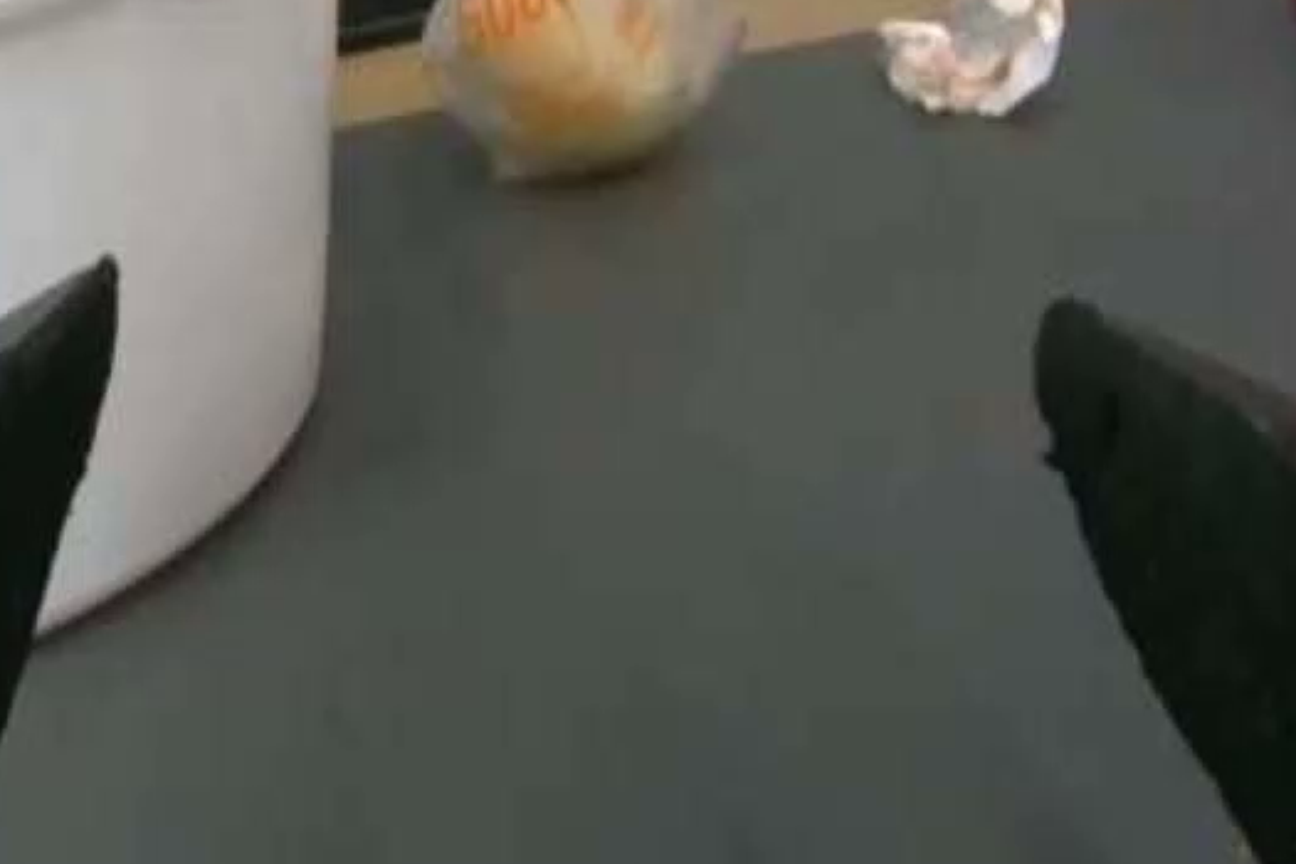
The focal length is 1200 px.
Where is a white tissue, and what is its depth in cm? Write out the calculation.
Pixel: (988, 58)
Endpoints: (889, 67), (1060, 43)
Size in pixels = sqrt((1060 - 889)**2 + (67 - 43)**2) = 173 px
True size ~ 5.7 cm
Depth = focal length * true size / size in pixels = 1200 * 5.7 / 173 = 39.5 cm
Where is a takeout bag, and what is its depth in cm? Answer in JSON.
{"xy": [576, 40], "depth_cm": 35.3}
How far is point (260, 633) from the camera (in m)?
0.214
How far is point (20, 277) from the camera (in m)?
0.185
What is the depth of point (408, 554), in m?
0.229
